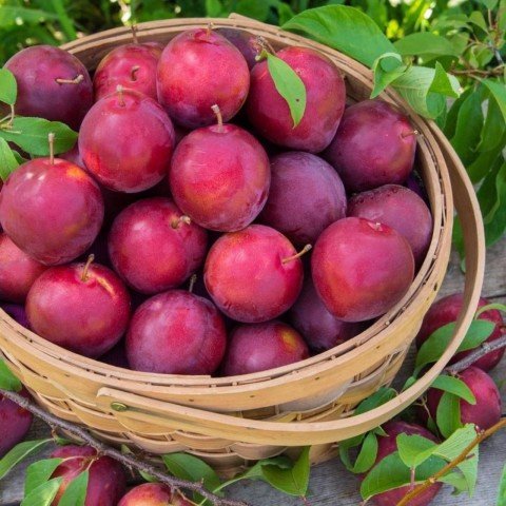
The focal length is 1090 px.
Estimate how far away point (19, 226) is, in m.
0.508
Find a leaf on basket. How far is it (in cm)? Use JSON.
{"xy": [288, 86], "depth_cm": 51.7}
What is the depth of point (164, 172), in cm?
52.7
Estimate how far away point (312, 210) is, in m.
0.535
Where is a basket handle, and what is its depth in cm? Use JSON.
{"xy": [331, 427], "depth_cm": 51.7}
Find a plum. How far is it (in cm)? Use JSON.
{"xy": [220, 176], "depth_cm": 50.6}
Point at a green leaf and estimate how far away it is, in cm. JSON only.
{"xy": [344, 32], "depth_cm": 59.2}
